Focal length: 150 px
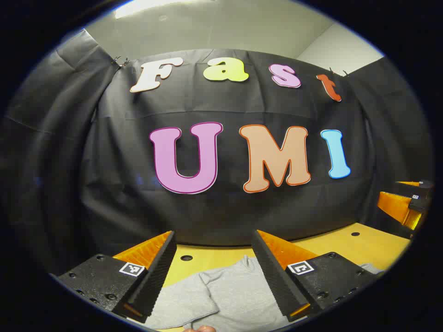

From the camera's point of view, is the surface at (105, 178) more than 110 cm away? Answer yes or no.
no

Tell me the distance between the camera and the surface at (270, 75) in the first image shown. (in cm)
69

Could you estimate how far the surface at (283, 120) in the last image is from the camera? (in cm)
66

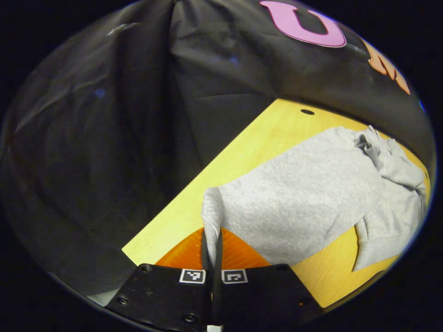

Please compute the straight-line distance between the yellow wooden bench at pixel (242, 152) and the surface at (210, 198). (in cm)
14

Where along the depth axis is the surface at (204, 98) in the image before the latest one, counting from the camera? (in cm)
66

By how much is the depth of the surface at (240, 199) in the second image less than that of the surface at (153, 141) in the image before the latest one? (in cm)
44

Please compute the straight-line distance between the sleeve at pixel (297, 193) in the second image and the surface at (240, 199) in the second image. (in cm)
8

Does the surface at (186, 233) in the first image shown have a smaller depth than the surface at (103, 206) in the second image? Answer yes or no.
no

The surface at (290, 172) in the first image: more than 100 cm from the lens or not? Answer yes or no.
no

